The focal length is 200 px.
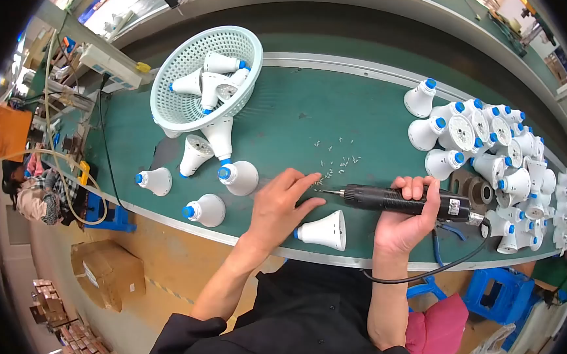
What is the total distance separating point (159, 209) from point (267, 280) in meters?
0.305

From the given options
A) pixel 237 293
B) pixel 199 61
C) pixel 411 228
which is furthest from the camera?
pixel 199 61

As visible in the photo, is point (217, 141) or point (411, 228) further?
point (217, 141)

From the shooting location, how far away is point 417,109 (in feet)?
1.042

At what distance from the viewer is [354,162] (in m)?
0.344

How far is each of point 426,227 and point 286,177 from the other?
0.700ft

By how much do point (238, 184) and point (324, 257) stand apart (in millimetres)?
205

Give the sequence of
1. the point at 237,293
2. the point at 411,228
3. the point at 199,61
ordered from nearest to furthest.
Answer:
1. the point at 411,228
2. the point at 237,293
3. the point at 199,61

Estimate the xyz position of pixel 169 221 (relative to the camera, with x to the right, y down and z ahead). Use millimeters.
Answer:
(-251, 95, 385)

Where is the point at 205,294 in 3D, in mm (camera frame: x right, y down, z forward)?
(-147, 214, 304)

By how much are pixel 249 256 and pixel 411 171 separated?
32.8 cm

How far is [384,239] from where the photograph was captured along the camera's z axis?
25.0cm

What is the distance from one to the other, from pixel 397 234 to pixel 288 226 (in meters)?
0.162

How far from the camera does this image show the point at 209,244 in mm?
1212

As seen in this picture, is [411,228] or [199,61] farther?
[199,61]

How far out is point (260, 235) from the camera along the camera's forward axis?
0.952ft

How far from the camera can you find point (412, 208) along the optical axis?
0.766 feet

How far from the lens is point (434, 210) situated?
0.200m

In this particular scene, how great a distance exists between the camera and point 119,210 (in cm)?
110.0

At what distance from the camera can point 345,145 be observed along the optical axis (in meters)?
0.353

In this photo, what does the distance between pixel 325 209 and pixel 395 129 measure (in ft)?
0.689

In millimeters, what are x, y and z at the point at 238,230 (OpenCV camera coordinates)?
(-86, 100, 365)

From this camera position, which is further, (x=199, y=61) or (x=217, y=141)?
(x=199, y=61)
